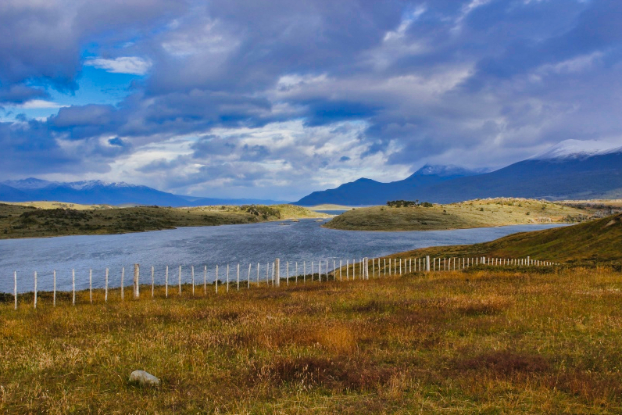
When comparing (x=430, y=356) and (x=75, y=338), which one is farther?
(x=75, y=338)

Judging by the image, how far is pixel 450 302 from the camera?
1742cm

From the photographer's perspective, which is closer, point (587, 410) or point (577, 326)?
point (587, 410)

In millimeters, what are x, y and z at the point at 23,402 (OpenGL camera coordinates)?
(-5926, -4025, -7961)

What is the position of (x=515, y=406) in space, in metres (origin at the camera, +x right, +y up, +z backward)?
(3.81, -3.70, -7.23)

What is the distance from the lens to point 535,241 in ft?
187

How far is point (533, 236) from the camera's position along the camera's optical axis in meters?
60.5

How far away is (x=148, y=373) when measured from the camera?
9356 millimetres

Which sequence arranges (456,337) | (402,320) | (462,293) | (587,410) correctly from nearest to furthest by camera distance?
(587,410) < (456,337) < (402,320) < (462,293)

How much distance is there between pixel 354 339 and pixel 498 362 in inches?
158

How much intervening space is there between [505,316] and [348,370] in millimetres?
8125

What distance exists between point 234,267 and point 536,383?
59879 millimetres

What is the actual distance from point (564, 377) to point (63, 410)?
1035 centimetres

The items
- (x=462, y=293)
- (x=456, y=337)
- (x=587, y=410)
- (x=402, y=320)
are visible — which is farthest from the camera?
(x=462, y=293)

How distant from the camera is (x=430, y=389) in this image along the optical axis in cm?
820

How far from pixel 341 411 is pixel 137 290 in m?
23.0

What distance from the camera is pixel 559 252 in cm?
4737

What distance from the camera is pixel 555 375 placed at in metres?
8.54

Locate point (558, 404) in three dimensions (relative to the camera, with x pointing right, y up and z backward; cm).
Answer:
(467, -372, -733)

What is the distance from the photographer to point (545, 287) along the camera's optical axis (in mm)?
20586

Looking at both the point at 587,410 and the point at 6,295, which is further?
the point at 6,295

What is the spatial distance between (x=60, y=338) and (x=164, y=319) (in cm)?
390

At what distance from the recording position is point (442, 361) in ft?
32.5
